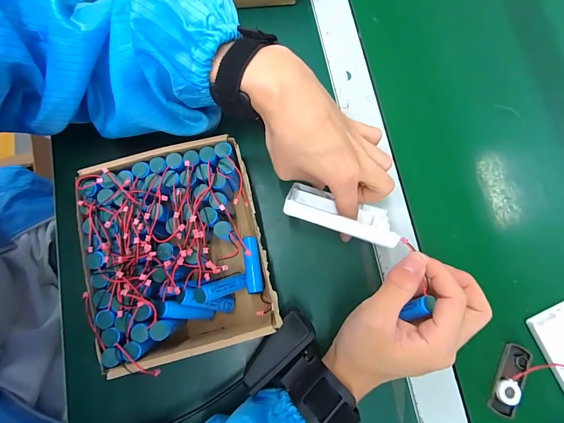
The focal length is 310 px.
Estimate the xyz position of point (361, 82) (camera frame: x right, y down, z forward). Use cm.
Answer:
(8.5, -13.9, 33.2)

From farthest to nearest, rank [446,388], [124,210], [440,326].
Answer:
[446,388] → [124,210] → [440,326]

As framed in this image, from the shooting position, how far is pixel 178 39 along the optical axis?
0.205 m

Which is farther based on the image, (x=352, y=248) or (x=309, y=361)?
(x=352, y=248)

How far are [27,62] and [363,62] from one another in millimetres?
298

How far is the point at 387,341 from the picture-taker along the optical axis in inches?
8.33

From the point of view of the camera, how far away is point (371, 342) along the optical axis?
0.217 metres

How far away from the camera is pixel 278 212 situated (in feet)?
1.016

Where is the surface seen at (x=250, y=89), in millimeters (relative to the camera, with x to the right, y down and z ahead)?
(-22, -84, 213)

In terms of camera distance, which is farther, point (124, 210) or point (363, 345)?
point (124, 210)

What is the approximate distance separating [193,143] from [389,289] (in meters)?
0.193

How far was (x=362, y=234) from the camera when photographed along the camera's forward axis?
245 millimetres

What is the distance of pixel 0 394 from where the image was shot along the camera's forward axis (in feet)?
1.075

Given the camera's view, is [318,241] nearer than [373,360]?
No

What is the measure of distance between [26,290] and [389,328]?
1.266ft

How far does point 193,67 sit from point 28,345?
1.128ft

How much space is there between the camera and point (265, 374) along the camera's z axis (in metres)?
0.247

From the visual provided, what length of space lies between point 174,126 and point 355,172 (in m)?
0.157

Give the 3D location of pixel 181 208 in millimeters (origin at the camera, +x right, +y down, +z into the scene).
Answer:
(-80, -2, 246)

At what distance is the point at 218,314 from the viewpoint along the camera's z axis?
284mm

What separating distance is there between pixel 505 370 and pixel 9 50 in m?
0.470

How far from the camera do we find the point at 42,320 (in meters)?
0.341

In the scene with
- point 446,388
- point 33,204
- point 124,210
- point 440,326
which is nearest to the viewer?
point 440,326
